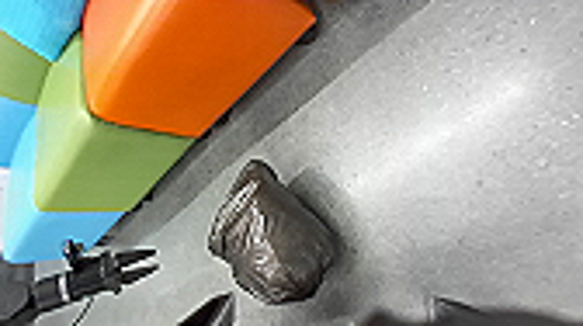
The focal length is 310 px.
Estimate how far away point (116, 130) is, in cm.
90.6
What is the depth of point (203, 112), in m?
0.988
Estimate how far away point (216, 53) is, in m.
0.801
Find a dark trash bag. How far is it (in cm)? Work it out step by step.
Pixel: (268, 241)
Edges: (230, 200), (313, 288)
Span in the image = sqrt((313 - 230)^2 + (288 - 200)^2) = 121 px
Real span ≈ 27.3 cm
Distance = focal length * real span / span in the image = 310 * 27.3 / 121 = 69.9 cm
